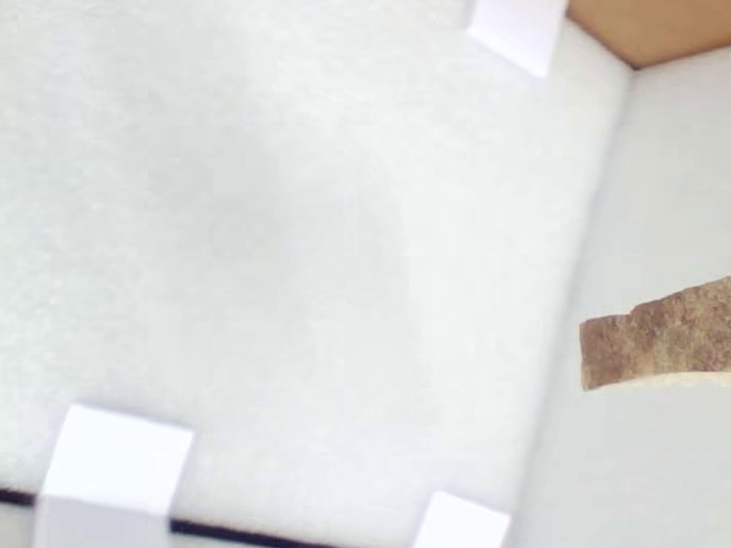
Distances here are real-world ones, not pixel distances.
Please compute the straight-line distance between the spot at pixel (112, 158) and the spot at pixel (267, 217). Between the spot at pixel (112, 158) and the spot at pixel (267, 217), the distance is 9.9 centimetres.
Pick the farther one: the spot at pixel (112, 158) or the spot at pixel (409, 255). Comparing the spot at pixel (409, 255) and the spot at pixel (112, 158), the more distant object is the spot at pixel (409, 255).
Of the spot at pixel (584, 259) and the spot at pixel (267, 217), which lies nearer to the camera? Weighing the spot at pixel (584, 259) against the spot at pixel (267, 217) for camera distance, the nearer is the spot at pixel (267, 217).
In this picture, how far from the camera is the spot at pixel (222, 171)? Measured from the camera, the spot at pixel (222, 171) is 47.8 centimetres away.
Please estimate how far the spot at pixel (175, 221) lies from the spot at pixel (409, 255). The segment joining the spot at pixel (175, 221) and the spot at pixel (409, 255) has a length of 17.0 centimetres.
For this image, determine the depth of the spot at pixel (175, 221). The camera is separated from the spot at pixel (175, 221) by 46.2 centimetres.
